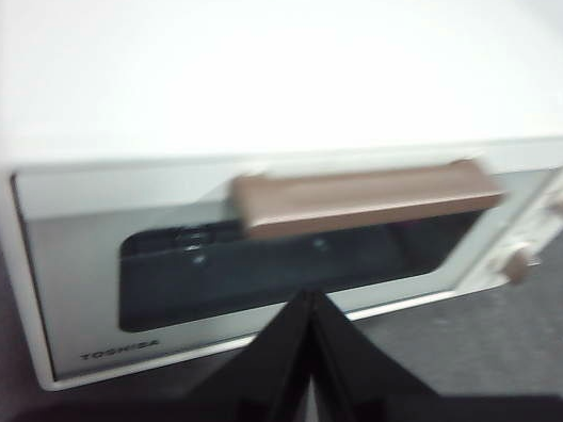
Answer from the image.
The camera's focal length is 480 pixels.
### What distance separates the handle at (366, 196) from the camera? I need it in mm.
206 millimeters

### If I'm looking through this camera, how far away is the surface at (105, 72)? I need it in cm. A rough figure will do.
20 centimeters

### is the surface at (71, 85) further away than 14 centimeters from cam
Yes

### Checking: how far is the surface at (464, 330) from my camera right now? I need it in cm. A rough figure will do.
41 centimeters

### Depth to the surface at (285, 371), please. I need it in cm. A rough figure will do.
9 centimeters

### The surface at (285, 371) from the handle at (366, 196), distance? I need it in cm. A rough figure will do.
13 centimeters

